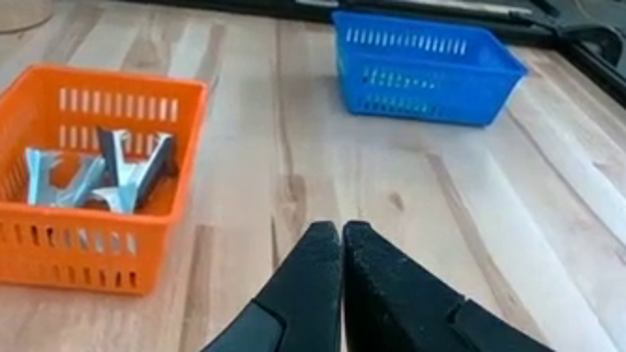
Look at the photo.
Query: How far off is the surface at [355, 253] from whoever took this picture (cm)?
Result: 9 cm.
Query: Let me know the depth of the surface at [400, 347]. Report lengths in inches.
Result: 3 in.
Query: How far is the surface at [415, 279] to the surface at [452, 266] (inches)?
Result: 11 in.
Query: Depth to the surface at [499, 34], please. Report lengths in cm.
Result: 75 cm.
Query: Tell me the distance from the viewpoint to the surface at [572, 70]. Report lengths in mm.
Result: 704 mm.
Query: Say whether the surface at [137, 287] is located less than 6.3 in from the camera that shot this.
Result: No.
